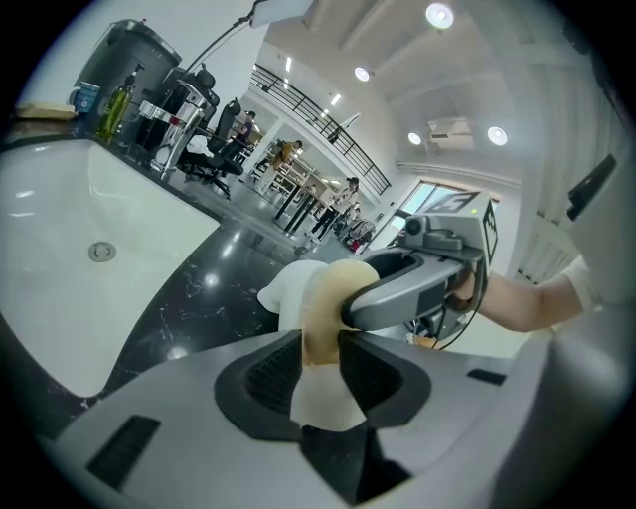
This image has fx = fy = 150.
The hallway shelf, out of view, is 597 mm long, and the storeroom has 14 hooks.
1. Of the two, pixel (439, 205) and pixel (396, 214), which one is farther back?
pixel (396, 214)
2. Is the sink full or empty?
Empty
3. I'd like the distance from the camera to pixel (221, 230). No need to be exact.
23 cm
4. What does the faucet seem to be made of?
Shiny metal
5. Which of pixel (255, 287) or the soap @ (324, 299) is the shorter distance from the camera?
the soap @ (324, 299)
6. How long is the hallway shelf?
597 mm
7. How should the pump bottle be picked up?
Grip it around its body and keep it upright, without pressing the pump.
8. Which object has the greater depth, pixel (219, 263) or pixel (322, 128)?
pixel (322, 128)
